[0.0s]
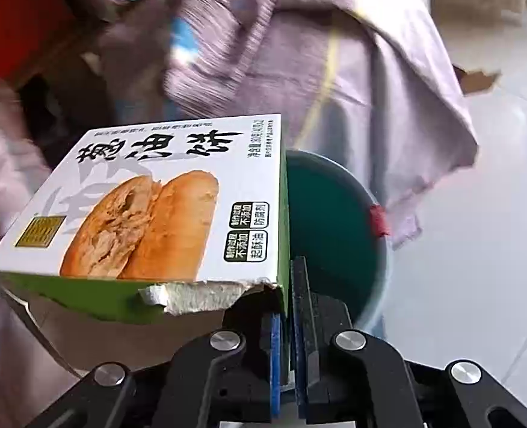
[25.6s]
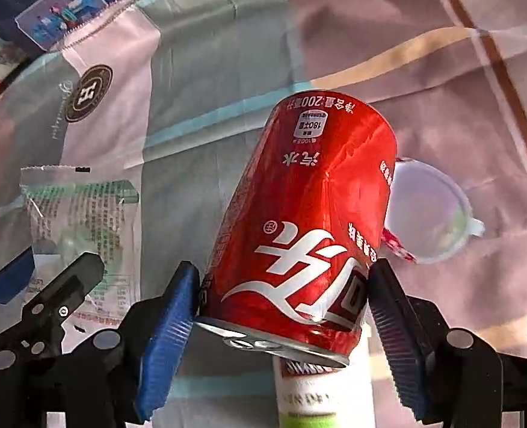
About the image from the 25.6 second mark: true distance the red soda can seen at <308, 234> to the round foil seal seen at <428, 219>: 12.5 centimeters.
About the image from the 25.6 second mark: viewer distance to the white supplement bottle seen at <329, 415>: 15.9 centimeters.
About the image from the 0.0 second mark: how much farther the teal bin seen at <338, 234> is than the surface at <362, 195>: 4.9 centimeters.
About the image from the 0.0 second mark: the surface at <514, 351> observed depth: 55.3 centimeters.
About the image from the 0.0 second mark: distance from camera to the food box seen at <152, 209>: 12.3 centimeters.
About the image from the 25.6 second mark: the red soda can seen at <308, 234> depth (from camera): 10.3 centimeters.
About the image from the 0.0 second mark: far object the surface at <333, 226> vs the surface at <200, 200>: The surface at <333, 226>.
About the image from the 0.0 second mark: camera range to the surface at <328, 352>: 7.9 centimeters.
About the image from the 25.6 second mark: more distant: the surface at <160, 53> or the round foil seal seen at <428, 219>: The surface at <160, 53>.
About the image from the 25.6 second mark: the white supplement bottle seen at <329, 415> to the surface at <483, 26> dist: 28.3 centimeters.
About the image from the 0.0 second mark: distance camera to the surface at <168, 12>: 44.1 centimeters.
